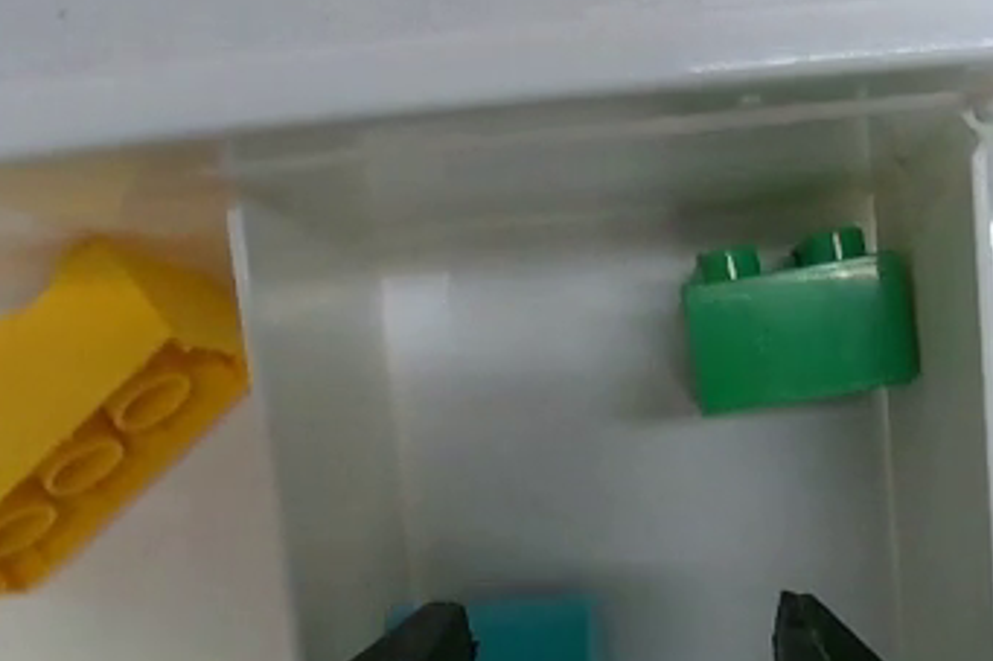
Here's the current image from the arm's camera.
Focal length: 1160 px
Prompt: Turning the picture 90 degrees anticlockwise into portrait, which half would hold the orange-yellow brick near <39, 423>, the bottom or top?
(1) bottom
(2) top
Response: 1

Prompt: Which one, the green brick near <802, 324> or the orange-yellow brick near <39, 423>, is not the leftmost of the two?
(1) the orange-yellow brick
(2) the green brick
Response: 2

